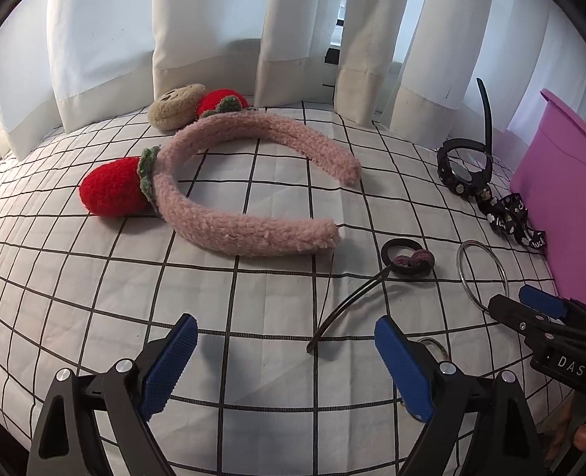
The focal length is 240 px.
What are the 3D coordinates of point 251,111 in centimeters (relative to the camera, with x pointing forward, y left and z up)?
(20.5, 3.9, 12.0)

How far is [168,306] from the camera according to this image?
123 millimetres

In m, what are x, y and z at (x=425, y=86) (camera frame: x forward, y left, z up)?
(0.207, -0.152, 0.175)

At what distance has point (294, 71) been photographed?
0.248m

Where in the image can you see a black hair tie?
(407, 259)

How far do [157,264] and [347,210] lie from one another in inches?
5.54

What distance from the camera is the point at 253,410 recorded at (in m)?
0.096

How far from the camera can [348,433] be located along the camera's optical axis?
9.2cm

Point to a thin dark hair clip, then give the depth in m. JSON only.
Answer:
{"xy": [350, 299], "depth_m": 0.136}

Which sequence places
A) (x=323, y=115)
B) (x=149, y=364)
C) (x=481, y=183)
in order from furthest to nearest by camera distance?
1. (x=323, y=115)
2. (x=481, y=183)
3. (x=149, y=364)

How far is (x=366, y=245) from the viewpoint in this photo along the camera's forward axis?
0.164 meters

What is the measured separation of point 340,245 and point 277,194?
0.206ft

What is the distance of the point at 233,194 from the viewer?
0.178m

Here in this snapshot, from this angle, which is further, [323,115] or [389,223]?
[323,115]

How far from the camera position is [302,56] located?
0.776ft

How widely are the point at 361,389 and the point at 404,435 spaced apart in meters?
0.042

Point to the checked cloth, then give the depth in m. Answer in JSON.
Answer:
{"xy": [247, 401], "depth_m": 0.098}

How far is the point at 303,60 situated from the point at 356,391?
333 mm

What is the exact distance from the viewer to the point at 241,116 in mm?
202

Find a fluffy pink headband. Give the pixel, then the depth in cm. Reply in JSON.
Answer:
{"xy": [223, 184], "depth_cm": 18.4}

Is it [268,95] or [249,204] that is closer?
[249,204]
